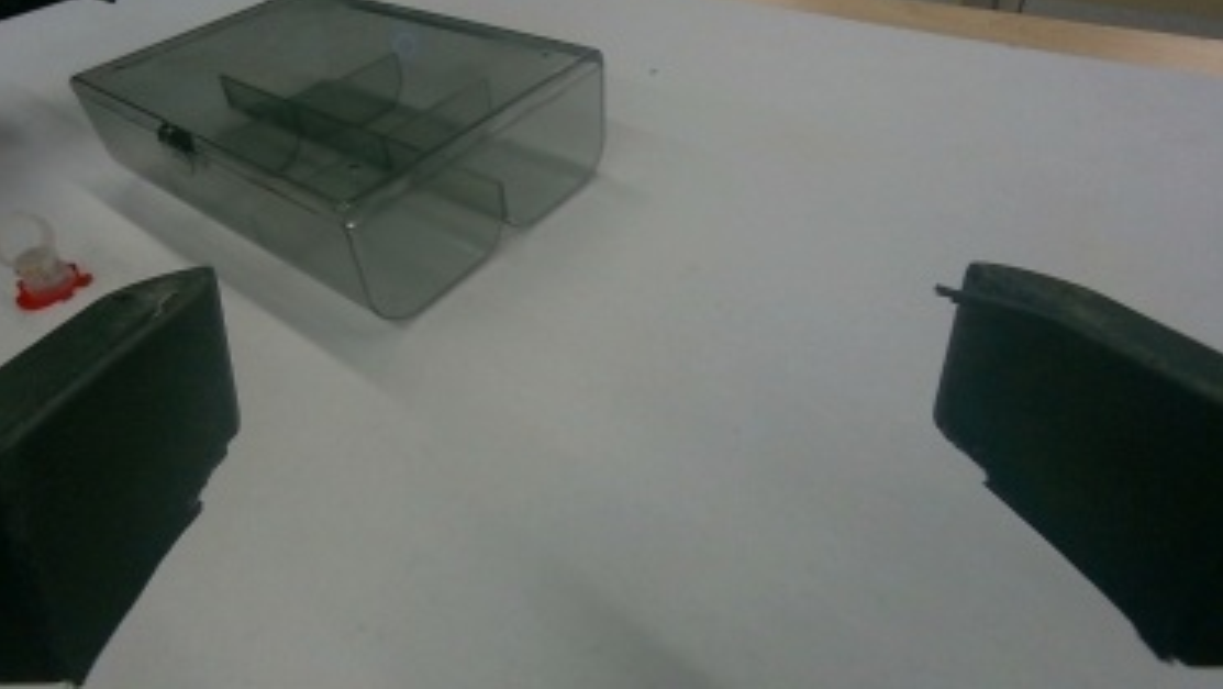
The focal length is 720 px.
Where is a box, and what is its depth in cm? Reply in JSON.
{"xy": [377, 189], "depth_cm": 20.4}
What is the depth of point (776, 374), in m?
0.202
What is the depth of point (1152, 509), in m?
0.063
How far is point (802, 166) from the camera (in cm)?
28.1
